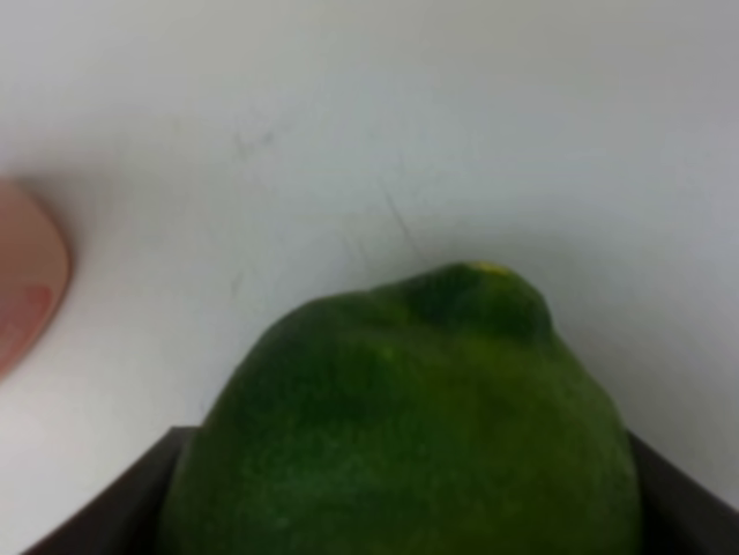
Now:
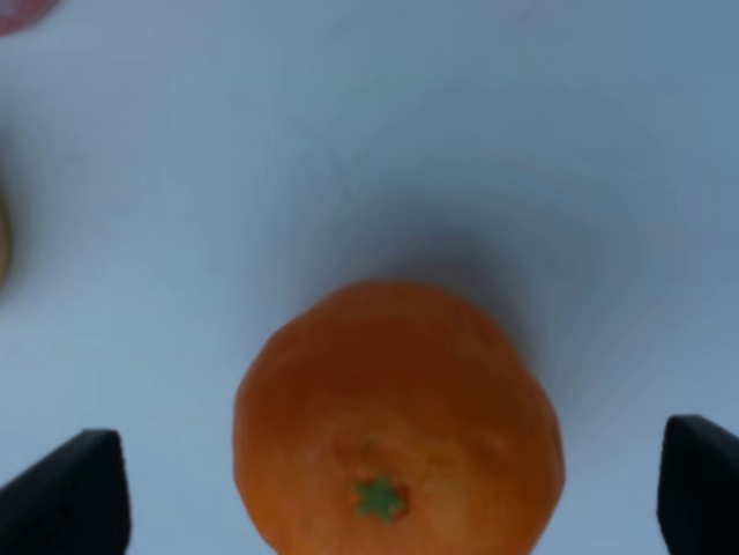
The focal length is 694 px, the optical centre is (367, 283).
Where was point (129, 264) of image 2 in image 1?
out of view
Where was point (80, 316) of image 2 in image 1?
out of view
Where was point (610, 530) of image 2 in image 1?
out of view
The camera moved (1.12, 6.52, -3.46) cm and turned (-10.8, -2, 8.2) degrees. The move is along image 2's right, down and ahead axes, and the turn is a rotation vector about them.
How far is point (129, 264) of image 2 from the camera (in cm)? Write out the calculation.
Same point in image 1: out of view, so can't triangulate
Depth ≈ 17.9 cm
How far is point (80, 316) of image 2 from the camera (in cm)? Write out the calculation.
Same point in image 1: out of view, so can't triangulate
Depth ≈ 18.4 cm
